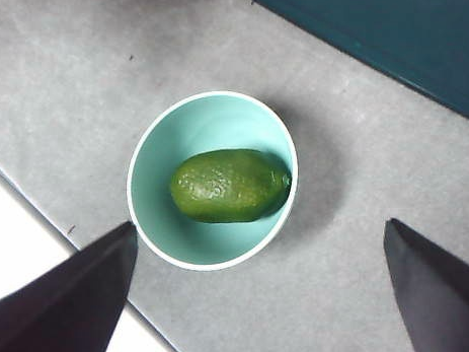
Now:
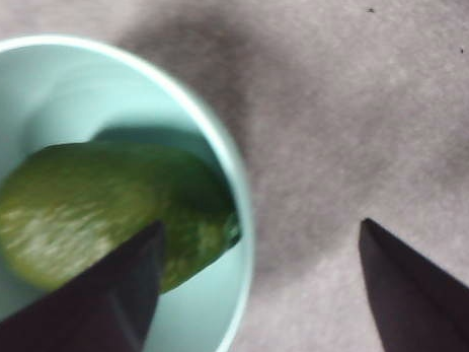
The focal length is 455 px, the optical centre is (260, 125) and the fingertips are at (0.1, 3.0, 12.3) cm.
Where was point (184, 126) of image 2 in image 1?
[260, 148]
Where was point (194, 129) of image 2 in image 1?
[265, 149]
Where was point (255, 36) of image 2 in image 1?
[291, 107]
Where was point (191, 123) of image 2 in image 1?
[264, 146]
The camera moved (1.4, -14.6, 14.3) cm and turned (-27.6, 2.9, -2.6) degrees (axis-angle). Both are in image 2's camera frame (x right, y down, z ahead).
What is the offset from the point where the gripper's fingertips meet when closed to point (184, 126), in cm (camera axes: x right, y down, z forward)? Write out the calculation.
In image 1: (260, 148)
Lens distortion: small
Without the rotation = (260, 148) rotated by (27.6, -2.9, 2.6) degrees = (240, -85)
Shift in y = -85 - 126 = -211 px
Pixels from centre = -85 - 125 = -210 px
Depth = (focal length * move down - pixels from centre * move ahead) / shift = (455 * (-14.6) - (-210) * 14.3) / (-211) = (-6643 - (-3003)) / (-211) = -3640 / (-211) = 17.3 cm
Right of the camera = (x - centre x) * depth / focal length = (184 - 260) * 17.3 / 455 = -2.9 cm
Down from the camera = (y - centre y) * depth / focal length = (126 - 125) * 17.3 / 455 = 0.0 cm
Offset = (right, down, depth) - fingertips = (-2.9, 0.0, 17.3) - (0.1, 3.0, 12.3) = (-3.0, -3.0, 5.0) cm
Between the fingers? no
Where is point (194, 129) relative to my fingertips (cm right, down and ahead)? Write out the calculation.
In image 1: (265, 149)
Lens distortion: small
Without the rotation = (265, 149) rotated by (27.6, -2.9, 2.6) degrees = (245, -84)
Shift in y = -84 - 129 = -213 px
Pixels from centre = -84 - 125 = -209 px
Depth = (focal length * move down - pixels from centre * move ahead) / shift = (455 * (-14.6) - (-209) * 14.3) / (-213) = (-6643 - (-2988.7)) / (-213) = -3654.3 / (-213) = 17.2 cm
Right of the camera = (x - centre x) * depth / focal length = (194 - 260) * 17.2 / 455 = -2.5 cm
Down from the camera = (y - centre y) * depth / focal length = (129 - 125) * 17.2 / 455 = 0.2 cm
Offset = (right, down, depth) - fingertips = (-2.5, 0.2, 17.2) - (0.1, 3.0, 12.3) = (-2.6, -2.8, 4.9) cm
Between the fingers? no
